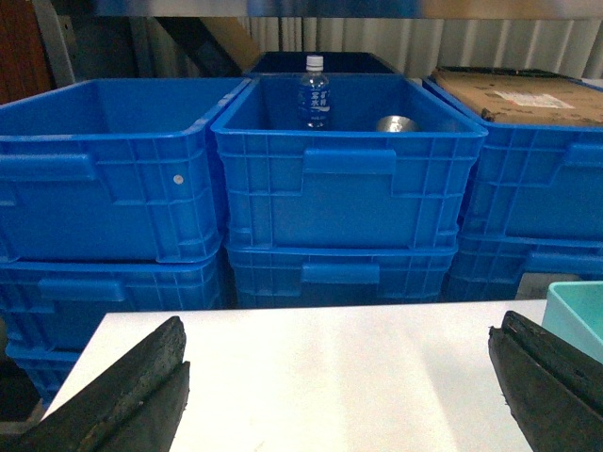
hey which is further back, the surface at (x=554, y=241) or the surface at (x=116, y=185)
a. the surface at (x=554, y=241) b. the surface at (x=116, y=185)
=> a.
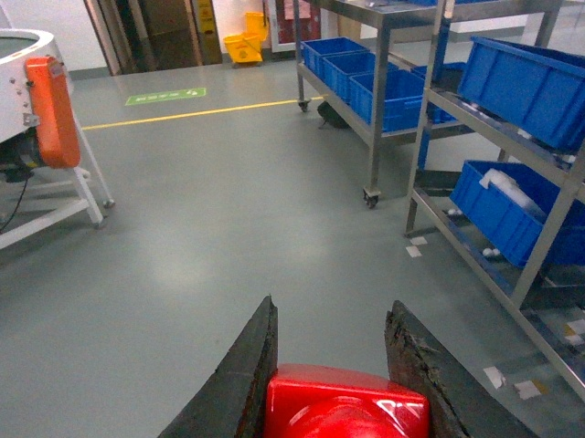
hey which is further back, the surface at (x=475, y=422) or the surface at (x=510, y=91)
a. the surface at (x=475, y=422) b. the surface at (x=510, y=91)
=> b.
